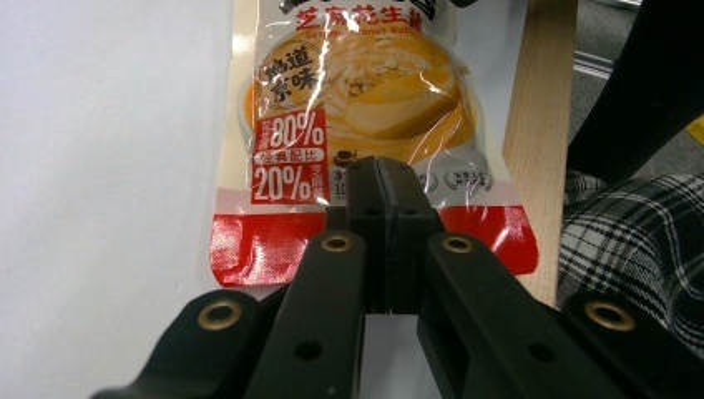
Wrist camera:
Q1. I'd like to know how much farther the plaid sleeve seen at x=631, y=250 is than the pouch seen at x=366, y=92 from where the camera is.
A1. roughly 70 millimeters

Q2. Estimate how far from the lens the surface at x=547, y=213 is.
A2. roughly 134 millimeters

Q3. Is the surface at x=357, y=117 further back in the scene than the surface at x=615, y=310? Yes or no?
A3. yes

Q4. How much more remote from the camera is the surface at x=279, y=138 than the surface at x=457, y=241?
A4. roughly 21 millimeters

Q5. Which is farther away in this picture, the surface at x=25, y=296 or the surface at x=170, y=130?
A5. the surface at x=170, y=130

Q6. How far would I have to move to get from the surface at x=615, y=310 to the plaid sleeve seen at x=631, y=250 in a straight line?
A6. roughly 144 millimeters

